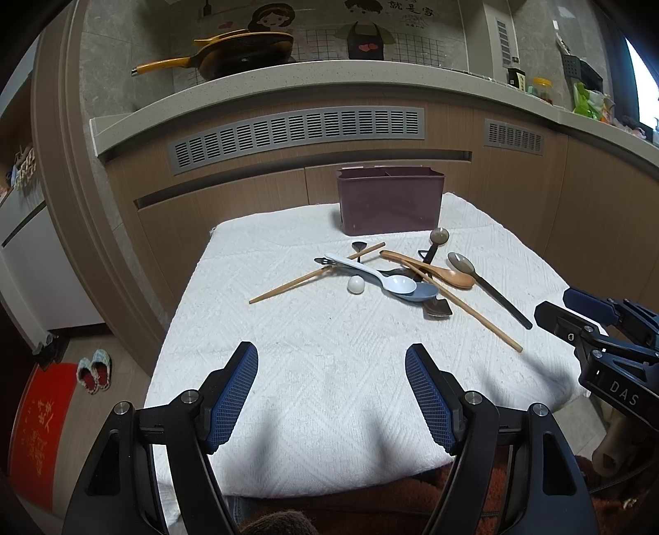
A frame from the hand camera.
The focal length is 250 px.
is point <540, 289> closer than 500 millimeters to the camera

Yes

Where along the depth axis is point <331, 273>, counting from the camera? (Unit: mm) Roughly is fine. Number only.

351

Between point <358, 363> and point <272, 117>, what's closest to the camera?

point <358, 363>

